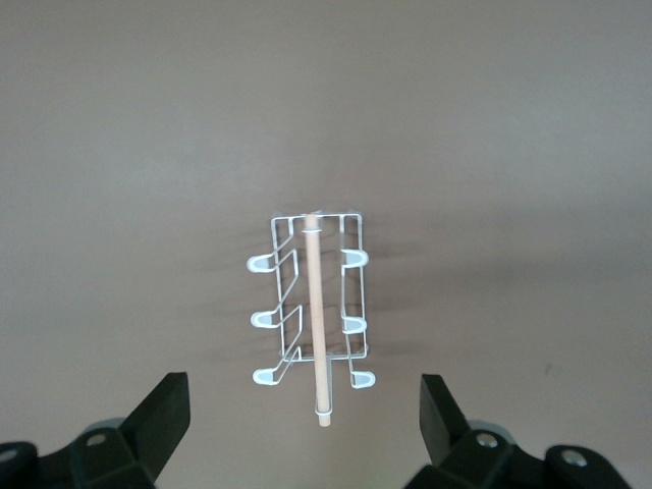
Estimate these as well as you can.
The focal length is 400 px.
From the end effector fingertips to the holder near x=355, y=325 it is twelve inches.
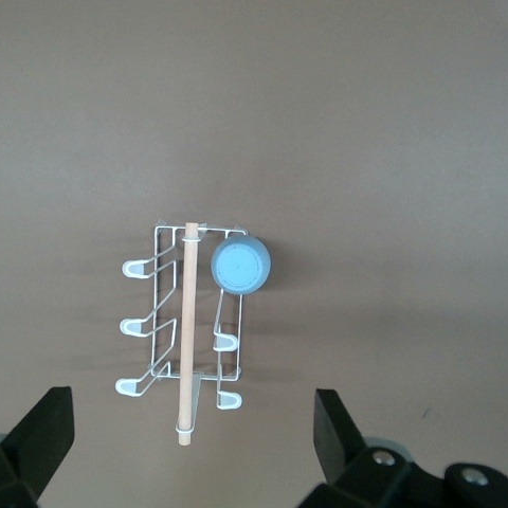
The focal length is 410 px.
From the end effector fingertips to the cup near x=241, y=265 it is eleven inches.
